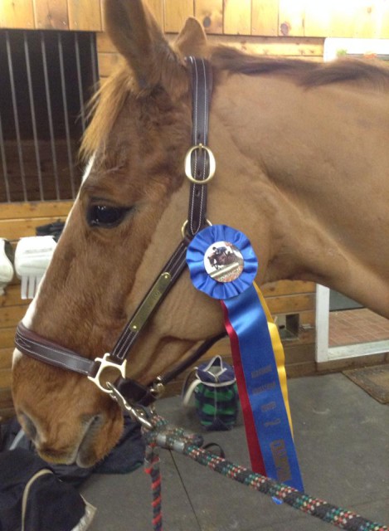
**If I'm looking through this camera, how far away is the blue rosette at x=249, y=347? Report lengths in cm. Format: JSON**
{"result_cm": 80.9}

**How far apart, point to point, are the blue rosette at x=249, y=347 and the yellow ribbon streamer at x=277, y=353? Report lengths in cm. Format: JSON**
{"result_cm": 4.9}

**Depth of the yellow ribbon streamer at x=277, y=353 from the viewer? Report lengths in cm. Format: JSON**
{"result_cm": 83.2}

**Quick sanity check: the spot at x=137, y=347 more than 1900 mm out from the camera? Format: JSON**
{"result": false}

